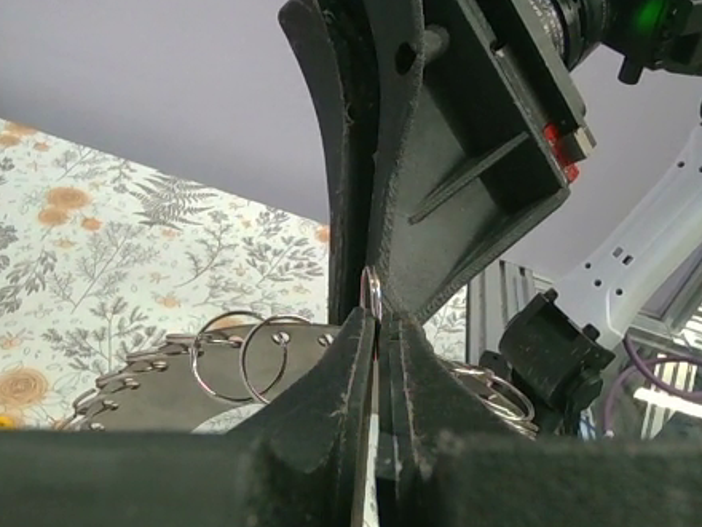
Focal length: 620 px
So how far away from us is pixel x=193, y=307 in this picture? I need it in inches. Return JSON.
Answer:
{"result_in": 24.7}
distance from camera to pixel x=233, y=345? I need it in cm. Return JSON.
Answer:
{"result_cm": 15.5}
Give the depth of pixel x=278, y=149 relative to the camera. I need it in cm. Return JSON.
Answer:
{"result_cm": 82.6}
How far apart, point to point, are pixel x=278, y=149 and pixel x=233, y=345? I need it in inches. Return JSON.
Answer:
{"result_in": 27.4}
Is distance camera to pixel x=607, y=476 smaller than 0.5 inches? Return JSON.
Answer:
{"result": false}
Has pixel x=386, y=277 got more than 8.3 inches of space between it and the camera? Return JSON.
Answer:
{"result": false}
